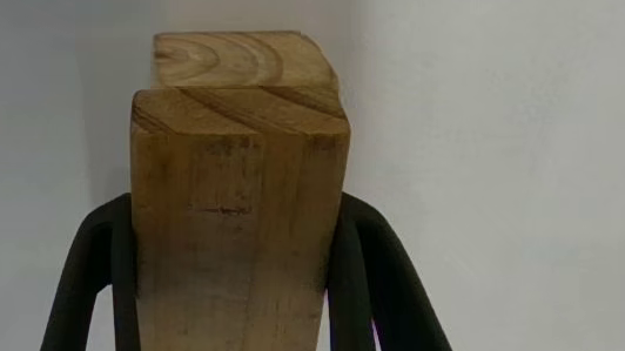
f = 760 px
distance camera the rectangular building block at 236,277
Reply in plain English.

Roughly 0.123 metres.

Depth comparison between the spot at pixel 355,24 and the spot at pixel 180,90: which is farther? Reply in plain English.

The spot at pixel 355,24 sits farther back.

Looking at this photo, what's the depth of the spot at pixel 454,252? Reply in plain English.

About 0.180 metres from the camera.

